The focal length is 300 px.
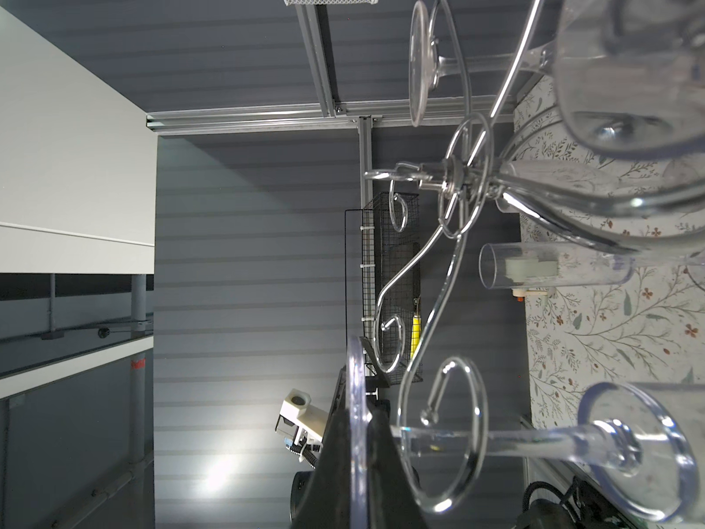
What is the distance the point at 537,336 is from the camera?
645 mm

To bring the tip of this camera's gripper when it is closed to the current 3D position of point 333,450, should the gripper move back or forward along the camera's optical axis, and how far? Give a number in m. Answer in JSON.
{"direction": "back", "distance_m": 0.022}

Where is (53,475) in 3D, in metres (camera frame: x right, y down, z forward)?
(-2.022, 1.341, 2.091)

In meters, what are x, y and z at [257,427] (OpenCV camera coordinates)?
(-0.238, 0.384, 0.761)

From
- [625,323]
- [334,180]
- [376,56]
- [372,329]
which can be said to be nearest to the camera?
[625,323]

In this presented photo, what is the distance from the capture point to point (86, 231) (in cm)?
179.5

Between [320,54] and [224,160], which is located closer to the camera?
[320,54]

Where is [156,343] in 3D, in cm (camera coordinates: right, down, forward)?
(-50.2, 18.8, 78.0)

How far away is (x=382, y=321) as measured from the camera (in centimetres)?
74.3

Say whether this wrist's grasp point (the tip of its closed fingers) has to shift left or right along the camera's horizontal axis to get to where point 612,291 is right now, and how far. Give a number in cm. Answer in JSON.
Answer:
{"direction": "right", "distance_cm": 39.3}

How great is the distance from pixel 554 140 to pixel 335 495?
0.688 metres

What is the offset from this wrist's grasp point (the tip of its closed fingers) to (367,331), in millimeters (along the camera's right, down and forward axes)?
(35, 106, 638)

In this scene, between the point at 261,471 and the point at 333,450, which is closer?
the point at 333,450

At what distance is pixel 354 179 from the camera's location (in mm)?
776

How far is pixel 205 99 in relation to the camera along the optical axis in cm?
72.7

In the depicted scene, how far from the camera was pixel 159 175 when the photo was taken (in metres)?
0.801

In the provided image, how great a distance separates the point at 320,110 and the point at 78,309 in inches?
99.32

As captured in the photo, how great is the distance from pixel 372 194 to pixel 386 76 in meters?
0.249

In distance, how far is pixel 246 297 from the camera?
2.544 feet

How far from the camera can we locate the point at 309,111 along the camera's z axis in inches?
29.94

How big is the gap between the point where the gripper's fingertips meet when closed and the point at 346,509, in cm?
3.6

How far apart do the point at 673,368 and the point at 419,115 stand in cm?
43.6

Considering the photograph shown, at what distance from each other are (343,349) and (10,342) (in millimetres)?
2337

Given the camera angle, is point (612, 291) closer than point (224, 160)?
Yes

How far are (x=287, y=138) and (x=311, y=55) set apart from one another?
258 millimetres

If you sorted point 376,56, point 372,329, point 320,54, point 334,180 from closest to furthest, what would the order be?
point 320,54 → point 376,56 → point 372,329 → point 334,180

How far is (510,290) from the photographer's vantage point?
74.7 cm
